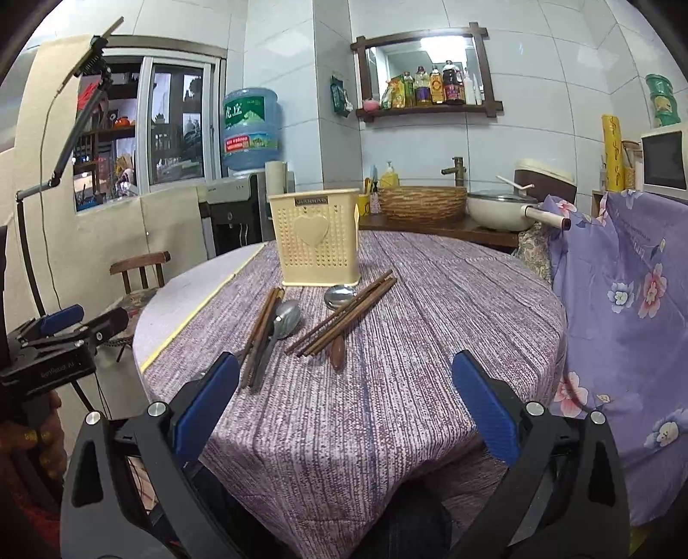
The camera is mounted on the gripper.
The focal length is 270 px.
> The cream perforated utensil holder @ (316,225) less wide than 30 cm?
Yep
> Depth of the cream perforated utensil holder @ (316,225) from the viewer? No need to be exact. Use a full sentence.
The camera sees the cream perforated utensil holder @ (316,225) at a depth of 40 cm.
> How far apart, point to point, are the wicker basket @ (402,202) and the cream perforated utensil holder @ (316,225)? No need to be exact. Use a full sentence.
The 3D distance between the wicker basket @ (402,202) and the cream perforated utensil holder @ (316,225) comes to 63 cm.
